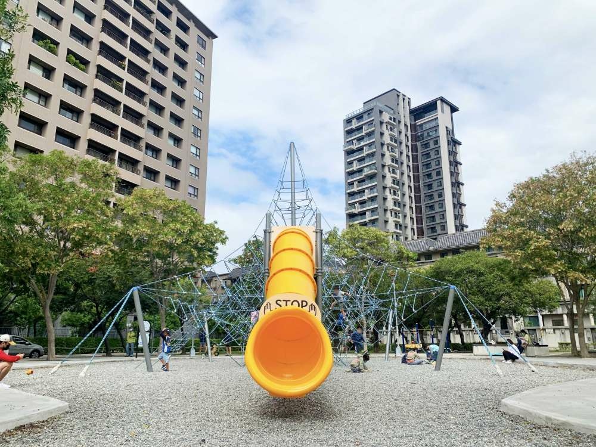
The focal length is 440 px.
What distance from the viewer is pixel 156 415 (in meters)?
8.38

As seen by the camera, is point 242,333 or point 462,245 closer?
point 242,333

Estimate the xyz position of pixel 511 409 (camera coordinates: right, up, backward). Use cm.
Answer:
(397, -345, -809)

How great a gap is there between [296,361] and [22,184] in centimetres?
2249

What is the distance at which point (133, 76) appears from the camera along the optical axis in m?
50.3

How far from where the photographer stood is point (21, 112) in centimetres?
3803

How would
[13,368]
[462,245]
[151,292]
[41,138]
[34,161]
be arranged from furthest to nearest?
[462,245] → [41,138] → [151,292] → [34,161] → [13,368]

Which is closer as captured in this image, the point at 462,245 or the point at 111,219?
the point at 111,219

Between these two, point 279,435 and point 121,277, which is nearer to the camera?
point 279,435

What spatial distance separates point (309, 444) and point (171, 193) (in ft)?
160

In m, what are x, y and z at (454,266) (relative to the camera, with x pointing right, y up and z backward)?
(15.39, -4.19, -42.84)

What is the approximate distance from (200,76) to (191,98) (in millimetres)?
4893

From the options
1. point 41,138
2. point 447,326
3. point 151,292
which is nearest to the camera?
point 447,326

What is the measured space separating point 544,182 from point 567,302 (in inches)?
316

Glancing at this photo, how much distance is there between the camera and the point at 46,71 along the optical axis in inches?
1628

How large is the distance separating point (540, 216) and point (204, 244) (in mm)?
22254

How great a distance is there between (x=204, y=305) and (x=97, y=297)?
16.5 meters

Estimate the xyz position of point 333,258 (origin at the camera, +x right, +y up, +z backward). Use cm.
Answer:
(135, -135, -1662)

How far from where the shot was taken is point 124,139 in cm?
4834

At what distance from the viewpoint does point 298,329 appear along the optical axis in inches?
333

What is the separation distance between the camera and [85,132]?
43281 mm

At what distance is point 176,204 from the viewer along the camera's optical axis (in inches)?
1255

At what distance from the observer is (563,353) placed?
30.6 m
